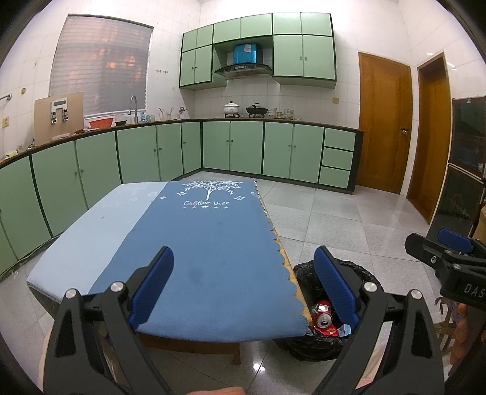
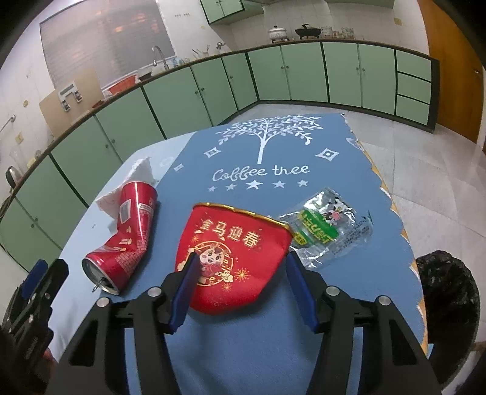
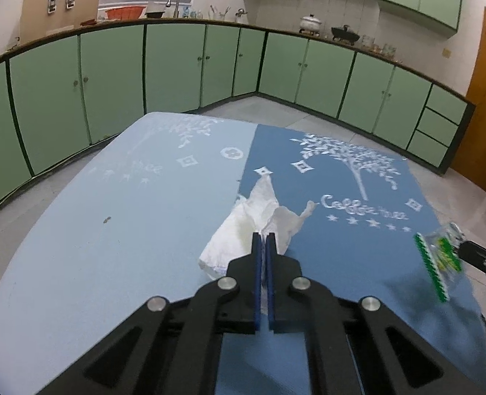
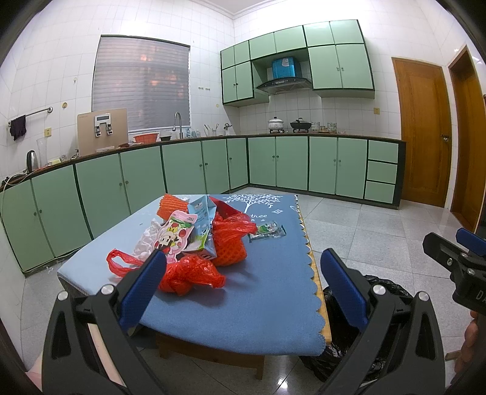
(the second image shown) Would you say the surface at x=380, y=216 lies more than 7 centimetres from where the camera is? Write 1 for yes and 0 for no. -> 1
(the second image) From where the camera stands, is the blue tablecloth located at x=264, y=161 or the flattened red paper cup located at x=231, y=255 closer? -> the flattened red paper cup
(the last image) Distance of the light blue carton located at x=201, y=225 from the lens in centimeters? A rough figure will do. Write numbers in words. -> thirty-two centimetres
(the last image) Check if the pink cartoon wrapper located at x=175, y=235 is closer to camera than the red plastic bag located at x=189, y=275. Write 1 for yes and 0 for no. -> 0
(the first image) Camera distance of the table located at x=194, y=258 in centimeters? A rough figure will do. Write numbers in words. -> thirty-one centimetres
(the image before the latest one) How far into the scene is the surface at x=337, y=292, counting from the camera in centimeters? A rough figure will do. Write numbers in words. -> seventeen centimetres
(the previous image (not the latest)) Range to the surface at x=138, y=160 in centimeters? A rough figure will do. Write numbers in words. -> twenty-nine centimetres
